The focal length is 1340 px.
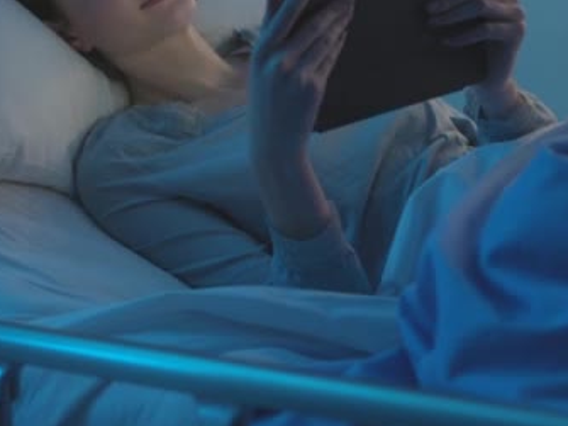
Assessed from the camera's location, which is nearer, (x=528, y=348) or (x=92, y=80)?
(x=528, y=348)

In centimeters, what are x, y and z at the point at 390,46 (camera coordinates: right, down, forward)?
(10, -15, 124)

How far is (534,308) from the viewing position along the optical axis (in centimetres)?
78

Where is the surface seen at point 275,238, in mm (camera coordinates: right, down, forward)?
(-8, 24, 1247)

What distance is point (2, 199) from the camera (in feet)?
4.49

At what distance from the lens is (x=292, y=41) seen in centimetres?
115

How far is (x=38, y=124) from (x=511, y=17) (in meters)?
0.50

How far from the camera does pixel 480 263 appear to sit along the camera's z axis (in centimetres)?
84

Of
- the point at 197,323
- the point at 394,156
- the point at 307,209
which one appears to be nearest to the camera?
the point at 197,323

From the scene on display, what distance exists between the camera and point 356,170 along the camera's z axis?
1421 mm

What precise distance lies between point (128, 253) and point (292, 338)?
1.37 feet

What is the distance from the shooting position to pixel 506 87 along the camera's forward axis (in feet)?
4.54

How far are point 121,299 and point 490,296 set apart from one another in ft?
1.70

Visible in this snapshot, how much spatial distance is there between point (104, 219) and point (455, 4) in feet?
1.47

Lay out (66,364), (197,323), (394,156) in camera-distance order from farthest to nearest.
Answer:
1. (394,156)
2. (197,323)
3. (66,364)

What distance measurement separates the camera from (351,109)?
4.05 ft

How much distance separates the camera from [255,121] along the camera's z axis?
1.19m

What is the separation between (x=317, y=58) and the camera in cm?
116

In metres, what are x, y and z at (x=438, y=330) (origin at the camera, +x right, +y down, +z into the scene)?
(0.10, 0.07, 0.83)

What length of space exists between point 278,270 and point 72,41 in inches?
18.1

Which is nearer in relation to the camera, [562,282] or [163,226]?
[562,282]

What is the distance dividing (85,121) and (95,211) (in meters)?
0.11
